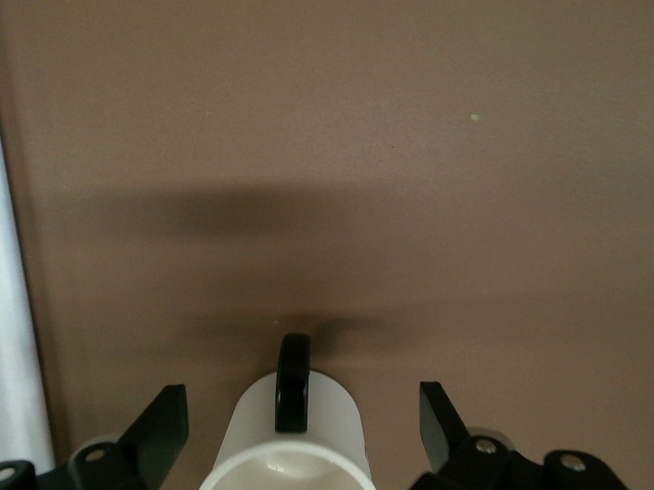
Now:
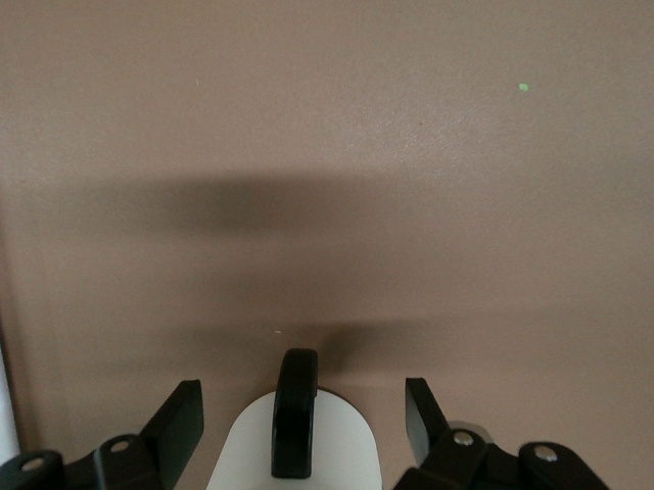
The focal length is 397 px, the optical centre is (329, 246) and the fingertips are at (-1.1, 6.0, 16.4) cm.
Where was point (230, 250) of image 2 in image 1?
[233, 252]
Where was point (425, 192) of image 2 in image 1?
[397, 203]
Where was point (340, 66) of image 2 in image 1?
[326, 100]
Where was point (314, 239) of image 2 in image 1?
[306, 242]
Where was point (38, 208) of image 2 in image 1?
[69, 219]
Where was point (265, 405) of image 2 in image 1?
[265, 384]
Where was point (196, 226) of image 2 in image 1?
[204, 232]
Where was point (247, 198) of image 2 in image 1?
[248, 208]
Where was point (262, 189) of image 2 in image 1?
[260, 201]
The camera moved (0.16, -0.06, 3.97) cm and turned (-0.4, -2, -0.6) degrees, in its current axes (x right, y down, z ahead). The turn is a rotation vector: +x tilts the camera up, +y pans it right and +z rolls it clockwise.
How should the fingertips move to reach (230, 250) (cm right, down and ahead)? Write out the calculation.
Match in image 1: (233, 252)
Lens distortion: small
Without the rotation = (233, 252) rotated by (0.4, 2, 0.6) degrees = (248, 248)
Disparity in x = 248 − 230 = 18 px
Pixels from centre = 248 − 329 = -81 px
Depth = (focal length × move right − pixels from centre × move ahead) / disparity = (397 × 0.16 − (-81) × 3.97) / 18 = (63.52 − (-321.57)) / 18 = 385.09 / 18 = 21.4 cm
Right of the camera = (x − centre x) × depth / focal length = (230 − 329) × 21.4 / 397 = -5.3 cm
Down from the camera = (y − centre y) × depth / focal length = (250 − 246) × 21.4 / 397 = 0.2 cm
Offset = (right, down, depth) − fingertips = (-5.3, 0.2, 21.4) − (-1.1, 6.0, 16.4) = (-4.2, -5.8, 5.0) cm
Is that point where the fingertips would close? no
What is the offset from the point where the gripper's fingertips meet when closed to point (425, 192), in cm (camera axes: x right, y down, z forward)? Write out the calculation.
Match in image 1: (397, 203)
Lens distortion: small
Without the rotation = (397, 203) rotated by (0.4, 2, 0.6) degrees = (412, 201)
Disparity in x = 412 − 425 = -13 px
Pixels from centre = 412 − 329 = 83 px
Depth = (focal length × move right − pixels from centre × move ahead) / disparity = (397 × 0.16 − 83 × 3.97) / (-13) = (63.52 − 329.51) / (-13) = -265.99 / (-13) = 20.5 cm
Right of the camera = (x − centre x) × depth / focal length = (425 − 329) × 20.5 / 397 = 5.0 cm
Down from the camera = (y − centre y) × depth / focal length = (192 − 246) × 20.5 / 397 = -2.8 cm
Offset = (right, down, depth) − fingertips = (5.0, -2.8, 20.5) − (-1.1, 6.0, 16.4) = (6.1, -8.8, 4.1) cm
Is that point where the fingertips would close? no
